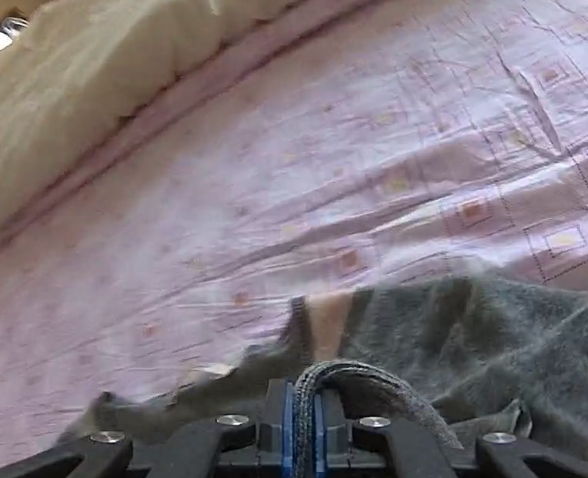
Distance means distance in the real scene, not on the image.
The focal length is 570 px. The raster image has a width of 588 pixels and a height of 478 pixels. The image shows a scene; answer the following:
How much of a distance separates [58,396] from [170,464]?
0.411 m

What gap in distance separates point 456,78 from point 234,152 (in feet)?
0.676

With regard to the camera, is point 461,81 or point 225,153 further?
point 225,153

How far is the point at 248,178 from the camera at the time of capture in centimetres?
46.4

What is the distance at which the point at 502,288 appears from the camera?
0.262 meters

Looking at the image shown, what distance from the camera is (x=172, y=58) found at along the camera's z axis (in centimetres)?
60.1

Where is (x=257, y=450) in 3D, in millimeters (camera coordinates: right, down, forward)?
(-7, 38, 99)

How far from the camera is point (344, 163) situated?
0.407m

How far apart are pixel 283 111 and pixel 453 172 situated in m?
0.209

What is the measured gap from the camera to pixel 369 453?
3.81 inches

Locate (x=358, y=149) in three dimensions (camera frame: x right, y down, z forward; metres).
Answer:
(0.046, -0.064, 0.407)

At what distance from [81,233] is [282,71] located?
274 mm

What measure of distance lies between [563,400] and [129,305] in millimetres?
345

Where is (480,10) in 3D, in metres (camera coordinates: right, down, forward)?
(0.151, -0.188, 0.428)

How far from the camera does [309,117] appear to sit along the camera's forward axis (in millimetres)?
470

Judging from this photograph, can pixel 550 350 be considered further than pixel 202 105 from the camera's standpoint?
No

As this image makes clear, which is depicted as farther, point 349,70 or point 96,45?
point 96,45

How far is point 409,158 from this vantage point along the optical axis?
358 mm

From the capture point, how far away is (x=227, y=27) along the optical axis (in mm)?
580

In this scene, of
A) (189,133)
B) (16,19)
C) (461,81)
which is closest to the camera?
(461,81)

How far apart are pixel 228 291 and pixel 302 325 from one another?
88 millimetres

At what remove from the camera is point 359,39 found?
19.99 inches

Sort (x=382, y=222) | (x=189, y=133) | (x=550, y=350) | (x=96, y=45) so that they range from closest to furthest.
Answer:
(x=550, y=350), (x=382, y=222), (x=189, y=133), (x=96, y=45)
